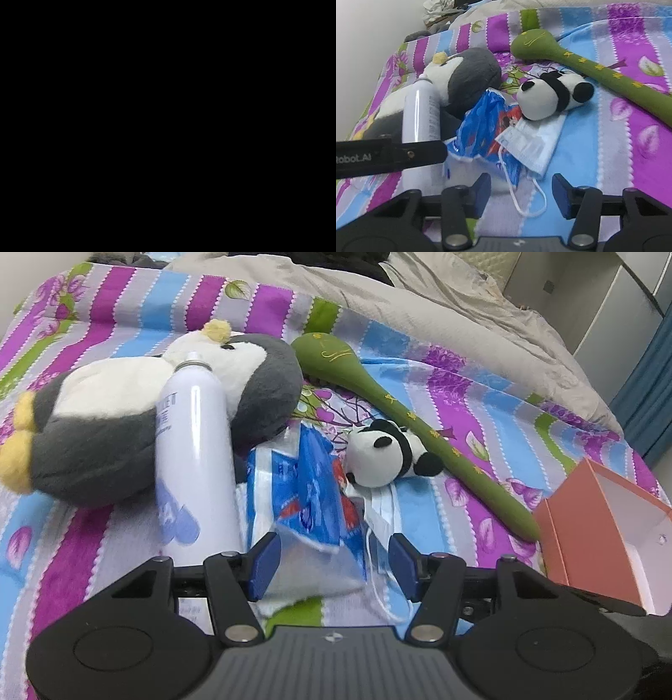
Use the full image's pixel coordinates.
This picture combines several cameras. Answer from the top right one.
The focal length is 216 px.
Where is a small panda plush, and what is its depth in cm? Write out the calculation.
Location: (554, 93)
Endpoints: (518, 106), (585, 80)
Apparent size = sqrt((585 - 518)^2 + (106 - 80)^2) = 72 px
Physical size: about 10.4 cm
Depth = focal length * physical size / apparent size = 216 * 10.4 / 72 = 31.2 cm
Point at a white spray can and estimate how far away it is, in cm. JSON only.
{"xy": [419, 121], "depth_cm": 28.3}
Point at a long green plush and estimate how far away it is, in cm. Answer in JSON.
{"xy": [612, 78], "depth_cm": 28.9}
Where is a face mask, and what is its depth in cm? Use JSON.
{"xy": [531, 138], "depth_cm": 27.9}
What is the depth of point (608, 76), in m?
0.29
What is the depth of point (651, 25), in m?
0.35
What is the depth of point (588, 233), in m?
0.06
